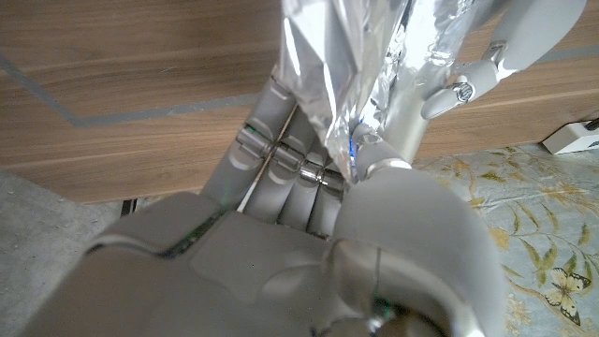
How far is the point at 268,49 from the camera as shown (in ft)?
1.002

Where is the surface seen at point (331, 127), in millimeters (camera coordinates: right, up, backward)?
(15, 23, -108)

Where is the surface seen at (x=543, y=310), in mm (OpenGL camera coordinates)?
(399, -207, -346)

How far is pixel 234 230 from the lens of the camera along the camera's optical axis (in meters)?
0.071

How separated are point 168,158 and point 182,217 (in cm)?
47.8

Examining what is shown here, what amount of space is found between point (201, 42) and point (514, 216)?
656 mm

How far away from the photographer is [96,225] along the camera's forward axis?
1.943 feet

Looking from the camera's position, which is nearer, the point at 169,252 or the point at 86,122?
the point at 169,252

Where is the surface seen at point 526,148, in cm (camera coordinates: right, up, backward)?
(64.4, 7.3, -60.1)

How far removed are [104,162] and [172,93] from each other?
0.262 m

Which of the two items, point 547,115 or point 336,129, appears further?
point 547,115

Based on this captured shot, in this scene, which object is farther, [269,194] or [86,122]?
[86,122]

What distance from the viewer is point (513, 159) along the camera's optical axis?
566 millimetres

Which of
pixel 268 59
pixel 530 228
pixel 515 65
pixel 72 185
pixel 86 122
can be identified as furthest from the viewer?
pixel 72 185

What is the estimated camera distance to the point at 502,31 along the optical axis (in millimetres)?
160

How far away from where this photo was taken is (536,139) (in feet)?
1.965

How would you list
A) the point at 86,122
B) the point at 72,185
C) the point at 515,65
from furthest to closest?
the point at 72,185, the point at 86,122, the point at 515,65

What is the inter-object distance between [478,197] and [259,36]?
54.6 cm

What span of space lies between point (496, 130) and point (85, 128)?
0.909m

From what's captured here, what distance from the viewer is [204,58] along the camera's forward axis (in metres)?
0.305

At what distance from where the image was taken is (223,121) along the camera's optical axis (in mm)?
400

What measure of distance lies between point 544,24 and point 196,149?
510 mm

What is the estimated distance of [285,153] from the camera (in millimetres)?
111
